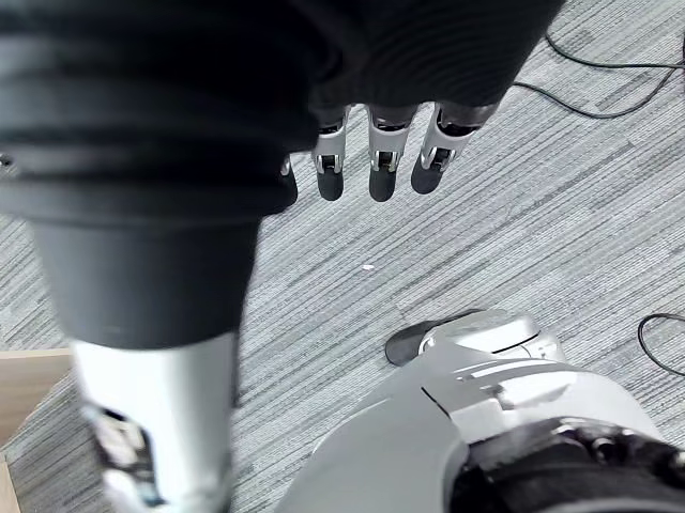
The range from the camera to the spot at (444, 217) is 62 cm.
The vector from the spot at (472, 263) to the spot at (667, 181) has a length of 35 cm.
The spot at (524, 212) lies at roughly 58 cm from the camera.
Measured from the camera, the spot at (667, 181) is 53 cm away.
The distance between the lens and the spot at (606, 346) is 53 cm.
